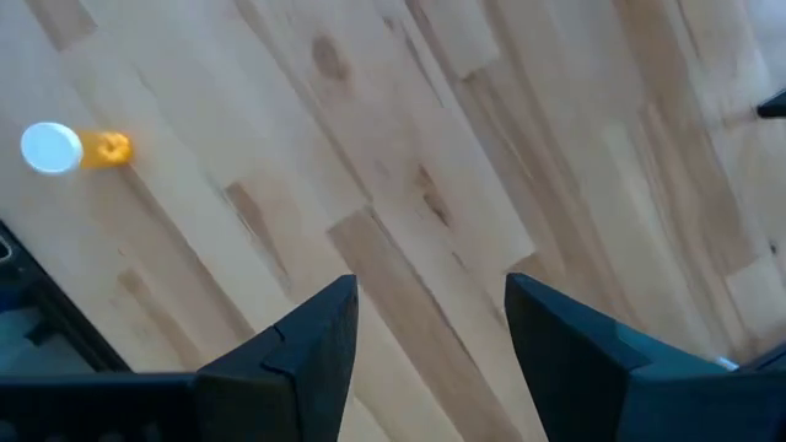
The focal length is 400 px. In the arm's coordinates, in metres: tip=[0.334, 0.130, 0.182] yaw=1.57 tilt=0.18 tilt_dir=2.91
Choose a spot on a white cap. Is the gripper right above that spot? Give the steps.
White cap: pixel (50, 140)
Spot straight below the gripper: (404, 200)
Gap right in the picture ≈ -0.192 m
Gap up in the picture ≈ 0.042 m
Picture right, in the arm's axes = (cos(yaw), sin(yaw)) = (cos(1.57), sin(1.57)) = (0.001, 1.000)
Picture up, in the arm's axes = (-sin(yaw), cos(yaw)) = (-1.000, 0.001)
Move = gap right × picture right + gap up × picture up = -0.192 × (0.001, 1.000) + 0.042 × (-1.000, 0.001) = (-0.042, -0.192) m
Goal = tip + move = (0.334, 0.130) + (-0.042, -0.192) = (0.292, -0.062) m
Length of the move = √((-0.042)² + (-0.192)²) = 0.197 m
Lined up (within 0.02 m)? 0.197 ≥ 0.02, so no
